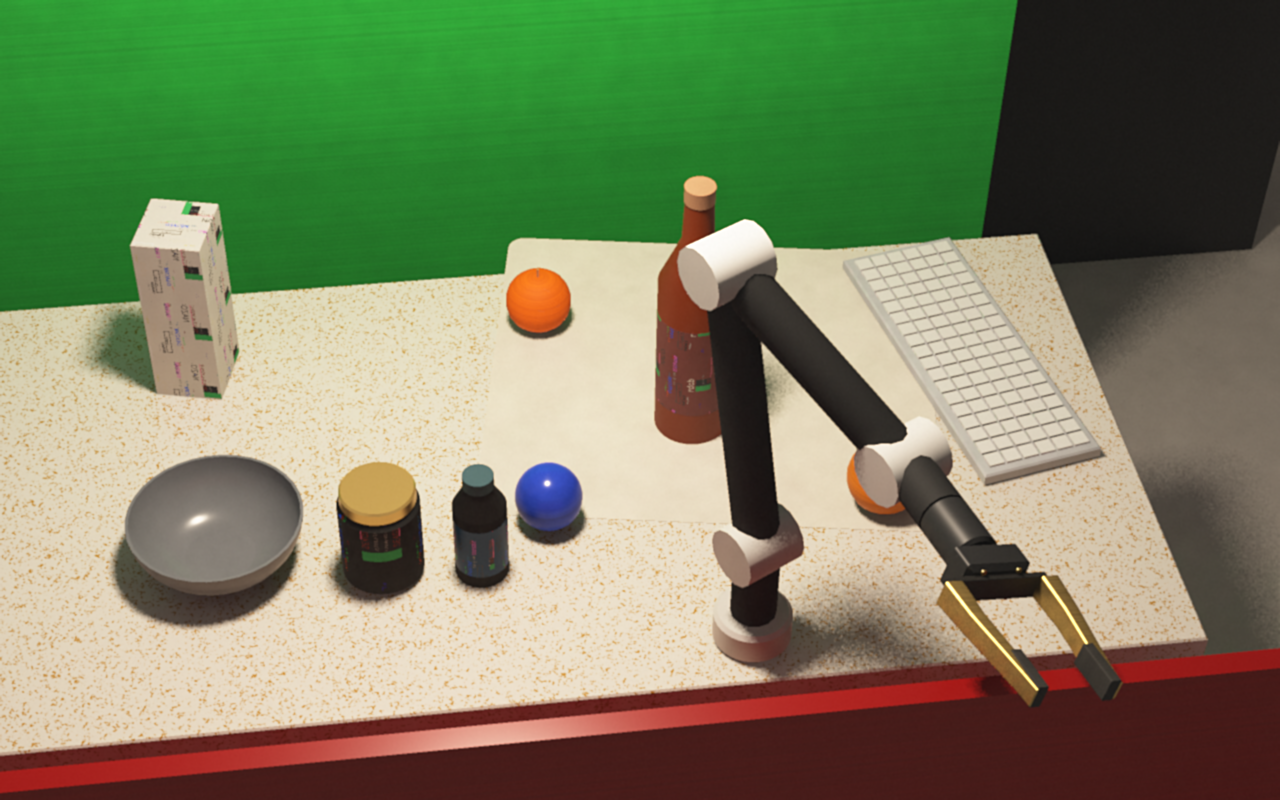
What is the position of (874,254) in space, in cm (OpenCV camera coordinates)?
(26.0, -16.1, 247.2)

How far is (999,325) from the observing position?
2.383 metres

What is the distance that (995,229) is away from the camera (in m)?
3.499

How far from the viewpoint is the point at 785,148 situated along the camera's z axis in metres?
2.668

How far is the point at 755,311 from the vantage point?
183.0cm

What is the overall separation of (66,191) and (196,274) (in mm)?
456

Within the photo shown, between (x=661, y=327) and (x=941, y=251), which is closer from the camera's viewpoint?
(x=661, y=327)

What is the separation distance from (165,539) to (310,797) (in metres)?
0.500

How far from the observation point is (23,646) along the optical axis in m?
2.059

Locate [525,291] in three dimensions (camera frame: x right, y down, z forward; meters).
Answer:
(-0.121, -0.114, 2.348)

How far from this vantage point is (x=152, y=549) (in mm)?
2125

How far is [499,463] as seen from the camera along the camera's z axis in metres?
2.243

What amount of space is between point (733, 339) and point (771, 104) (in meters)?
0.823

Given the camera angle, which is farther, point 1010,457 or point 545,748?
point 1010,457

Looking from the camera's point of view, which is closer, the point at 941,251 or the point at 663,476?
the point at 663,476

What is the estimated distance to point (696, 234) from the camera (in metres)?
2.109

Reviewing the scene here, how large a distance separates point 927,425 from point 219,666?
689 millimetres
